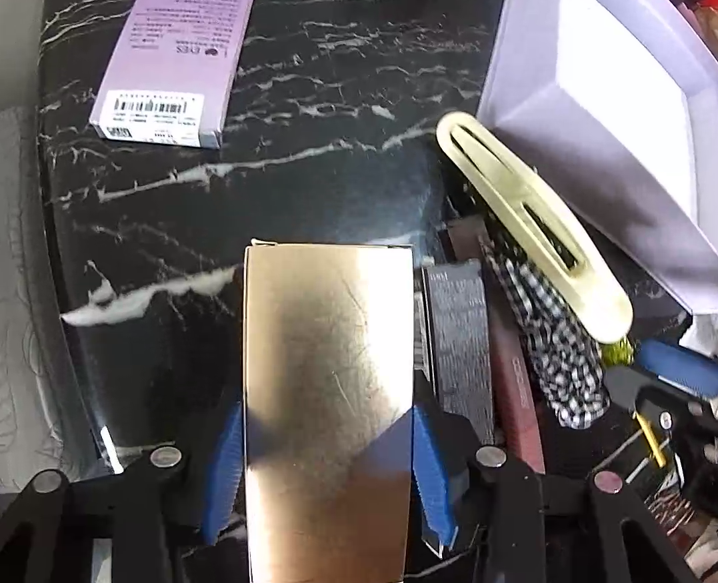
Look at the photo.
[request] Is the spot at pixel (x=631, y=58) nearer than 54 centimeters to the camera or not?
[reply] Yes.
[request] Is the black marble table at pixel (x=326, y=102) at a shallower depth than the spot at pixel (x=54, y=488)?
[reply] No.
[request] Are the camera and the spot at pixel (x=149, y=435) separated by more than 7 centimeters?
[reply] Yes.
[request] What depth would a depth sensor at the camera report for the spot at pixel (x=25, y=157)?
[reply] Approximately 35.0 centimeters.
[request] Determine whether the spot at pixel (x=399, y=530) is positioned at a distance of less than 19 centimeters from the camera.
[reply] Yes.
[request] Camera distance of the spot at pixel (x=507, y=382)?
[reply] Somewhere near 15.7 centimeters.
[request] In this picture, how far from the camera is the spot at pixel (x=105, y=184)?
[reply] It's 12.5 centimeters away.
